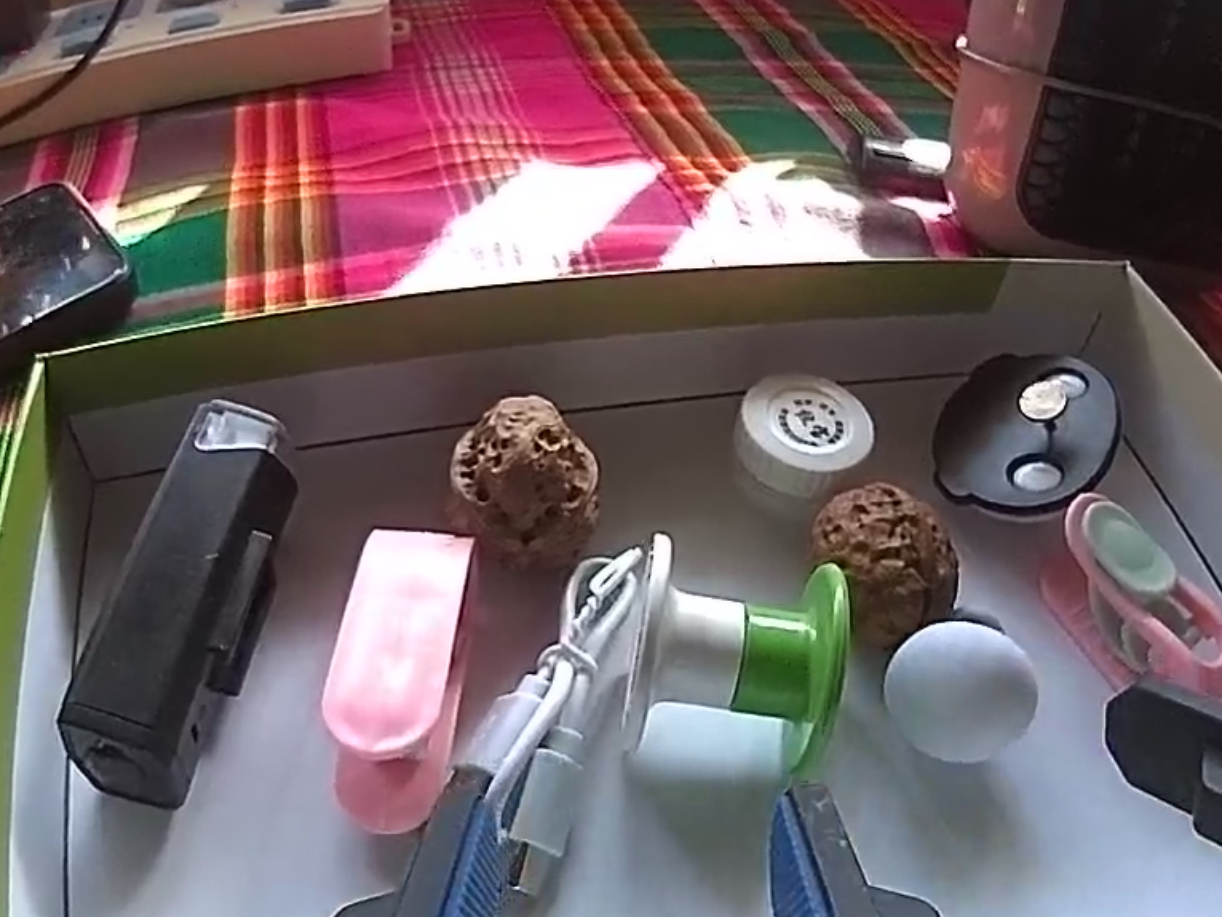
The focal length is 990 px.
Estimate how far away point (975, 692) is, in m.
0.149
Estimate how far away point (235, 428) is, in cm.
15.7
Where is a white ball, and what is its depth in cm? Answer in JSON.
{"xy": [962, 687], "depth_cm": 15.0}
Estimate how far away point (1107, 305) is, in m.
0.214
